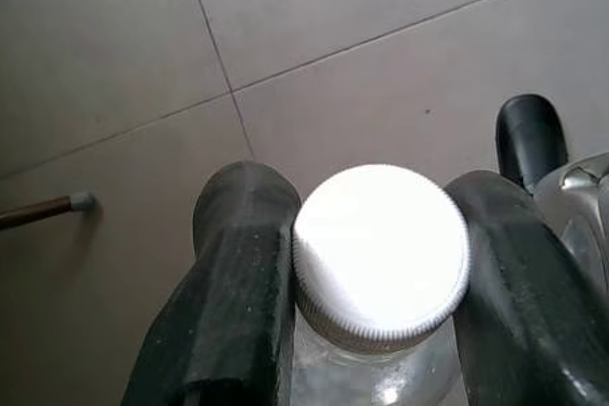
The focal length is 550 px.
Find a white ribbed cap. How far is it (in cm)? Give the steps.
Pixel: (380, 235)
Edge pixels: (381, 165), (381, 350)
Apparent size = 350 - 165 = 185 px
True size ≈ 2.8 cm
Depth = focal length × true size / apparent size = 550 × 2.8 / 185 = 8.3 cm
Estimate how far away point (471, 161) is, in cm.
64.4
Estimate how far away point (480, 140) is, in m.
0.639
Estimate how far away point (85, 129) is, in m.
0.751
